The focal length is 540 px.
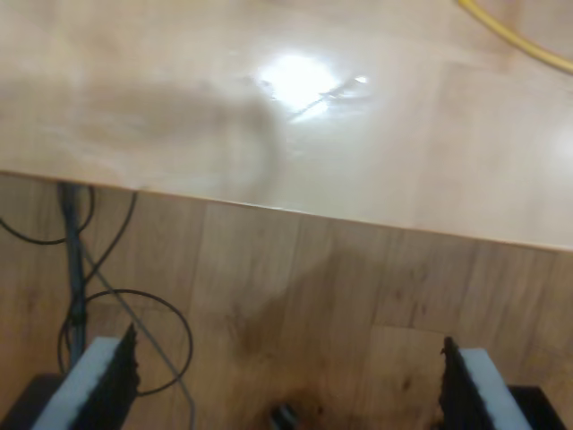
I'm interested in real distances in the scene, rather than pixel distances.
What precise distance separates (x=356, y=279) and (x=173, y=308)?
0.39m

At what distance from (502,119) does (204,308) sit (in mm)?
884

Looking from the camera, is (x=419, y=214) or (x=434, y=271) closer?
(x=419, y=214)

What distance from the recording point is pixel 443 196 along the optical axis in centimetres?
34.1

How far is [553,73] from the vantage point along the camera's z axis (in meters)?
0.33

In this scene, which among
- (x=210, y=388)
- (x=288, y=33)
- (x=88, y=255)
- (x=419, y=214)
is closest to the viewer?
(x=288, y=33)

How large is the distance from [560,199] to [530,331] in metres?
1.03

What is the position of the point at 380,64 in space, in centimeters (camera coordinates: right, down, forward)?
(5.2, -8.7, 32.1)

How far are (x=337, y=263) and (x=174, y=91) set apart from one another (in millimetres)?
882

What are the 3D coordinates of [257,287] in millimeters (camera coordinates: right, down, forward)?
(-74, 155, 1133)

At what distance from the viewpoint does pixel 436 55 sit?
0.32m

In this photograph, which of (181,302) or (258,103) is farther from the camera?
(181,302)

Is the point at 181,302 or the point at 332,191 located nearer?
the point at 332,191

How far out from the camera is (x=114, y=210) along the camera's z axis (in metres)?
1.04

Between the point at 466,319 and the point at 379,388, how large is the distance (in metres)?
0.25

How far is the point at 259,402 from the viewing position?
1187mm

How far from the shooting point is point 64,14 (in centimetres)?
28.6

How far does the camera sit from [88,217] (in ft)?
3.41

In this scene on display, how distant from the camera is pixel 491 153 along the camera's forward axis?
33.9cm

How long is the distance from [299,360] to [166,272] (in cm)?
34.5

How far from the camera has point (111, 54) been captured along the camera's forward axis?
0.965 feet

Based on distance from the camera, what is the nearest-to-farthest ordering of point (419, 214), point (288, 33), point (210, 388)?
point (288, 33)
point (419, 214)
point (210, 388)

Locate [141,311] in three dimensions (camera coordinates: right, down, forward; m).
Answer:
(-0.304, 0.198, 1.102)
